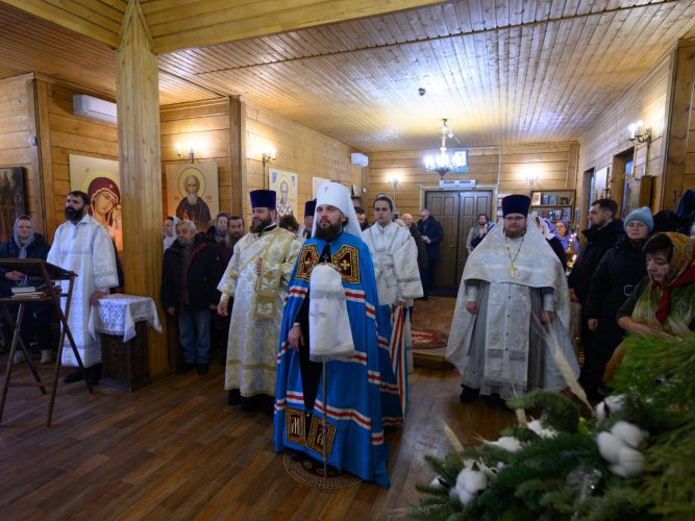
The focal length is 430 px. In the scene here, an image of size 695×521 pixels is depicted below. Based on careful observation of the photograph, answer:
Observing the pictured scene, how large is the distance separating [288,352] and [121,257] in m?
4.55

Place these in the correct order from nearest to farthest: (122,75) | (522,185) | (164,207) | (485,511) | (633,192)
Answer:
(485,511) < (122,75) < (633,192) < (164,207) < (522,185)

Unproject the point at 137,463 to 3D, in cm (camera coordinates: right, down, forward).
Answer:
(-142, 137, 279)

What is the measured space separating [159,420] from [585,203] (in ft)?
30.1

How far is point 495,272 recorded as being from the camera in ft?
12.1

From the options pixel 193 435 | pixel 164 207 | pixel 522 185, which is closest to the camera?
pixel 193 435

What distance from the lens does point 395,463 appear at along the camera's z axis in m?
2.90

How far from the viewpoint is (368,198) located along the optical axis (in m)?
12.5

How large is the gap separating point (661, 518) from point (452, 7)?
13.4 ft

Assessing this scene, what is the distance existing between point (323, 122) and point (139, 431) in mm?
6774

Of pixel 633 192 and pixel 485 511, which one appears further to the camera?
pixel 633 192

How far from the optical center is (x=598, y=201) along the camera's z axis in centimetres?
411

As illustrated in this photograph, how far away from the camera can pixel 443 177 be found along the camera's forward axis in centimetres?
1147

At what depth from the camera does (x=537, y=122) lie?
8.54 m

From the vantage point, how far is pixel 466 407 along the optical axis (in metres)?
3.81

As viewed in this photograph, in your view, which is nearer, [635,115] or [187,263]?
[187,263]

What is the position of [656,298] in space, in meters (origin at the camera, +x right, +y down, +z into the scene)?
(1.68, 0.21, 2.44)

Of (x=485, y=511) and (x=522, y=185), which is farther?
(x=522, y=185)

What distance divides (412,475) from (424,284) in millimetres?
5705

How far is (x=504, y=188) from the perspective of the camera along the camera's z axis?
11.2 m

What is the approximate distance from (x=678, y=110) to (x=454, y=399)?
382 centimetres

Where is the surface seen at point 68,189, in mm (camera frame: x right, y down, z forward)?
(-3835, -977, 5611)

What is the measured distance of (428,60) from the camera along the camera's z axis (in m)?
5.13
